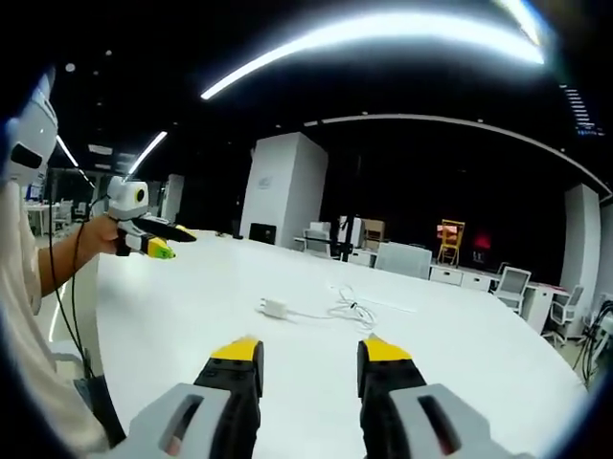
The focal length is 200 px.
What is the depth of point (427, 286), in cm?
80.2
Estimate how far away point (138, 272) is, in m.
0.377
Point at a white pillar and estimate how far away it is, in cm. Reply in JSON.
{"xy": [283, 191], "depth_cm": 291.5}
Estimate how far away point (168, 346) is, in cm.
18.3
